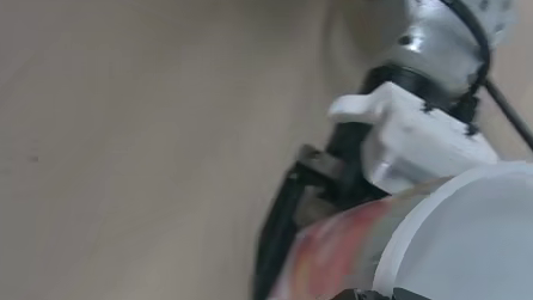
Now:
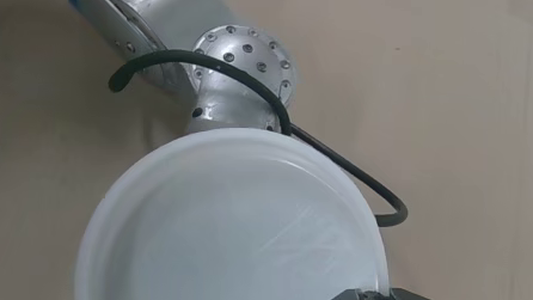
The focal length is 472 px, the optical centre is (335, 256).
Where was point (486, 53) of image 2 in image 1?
out of view
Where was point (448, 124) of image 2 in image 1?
out of view
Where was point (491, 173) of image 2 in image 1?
out of view
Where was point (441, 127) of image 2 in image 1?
out of view
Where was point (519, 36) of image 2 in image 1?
out of view
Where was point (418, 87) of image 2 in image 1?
out of view
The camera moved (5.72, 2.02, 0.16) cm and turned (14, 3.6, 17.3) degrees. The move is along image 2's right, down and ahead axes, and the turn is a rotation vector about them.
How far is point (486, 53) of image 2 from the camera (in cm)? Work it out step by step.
Match in image 1: out of view, so can't triangulate
Depth ≈ 41.2 cm
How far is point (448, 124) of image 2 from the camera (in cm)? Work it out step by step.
Match in image 1: out of view, so can't triangulate
Depth ≈ 36.6 cm
